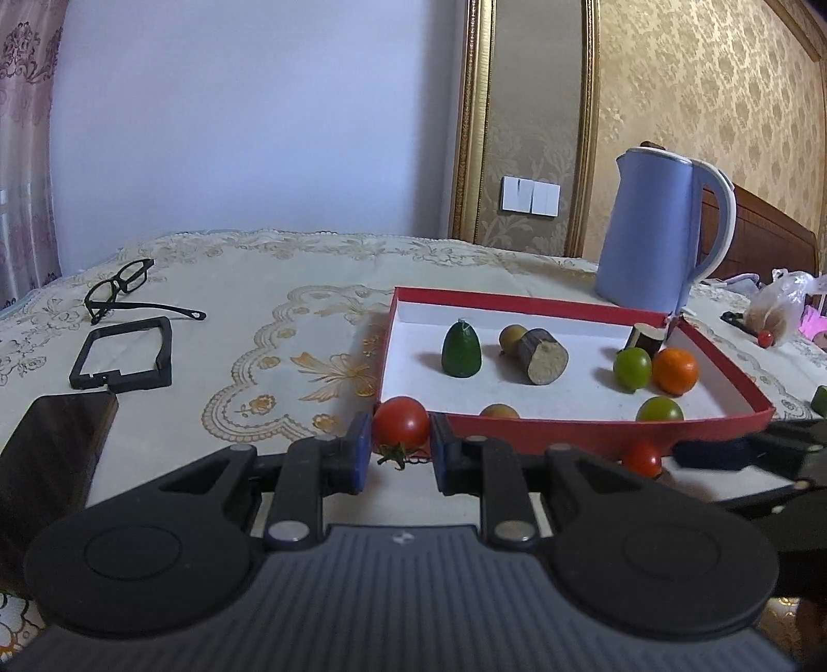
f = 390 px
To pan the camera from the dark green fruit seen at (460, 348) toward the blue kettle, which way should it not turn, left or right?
left
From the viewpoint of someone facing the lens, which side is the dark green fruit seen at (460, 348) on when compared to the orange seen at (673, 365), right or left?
right
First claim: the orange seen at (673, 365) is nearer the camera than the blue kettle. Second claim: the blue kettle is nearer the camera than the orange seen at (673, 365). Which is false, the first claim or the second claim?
the second claim
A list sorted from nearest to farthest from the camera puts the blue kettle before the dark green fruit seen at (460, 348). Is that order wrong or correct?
wrong
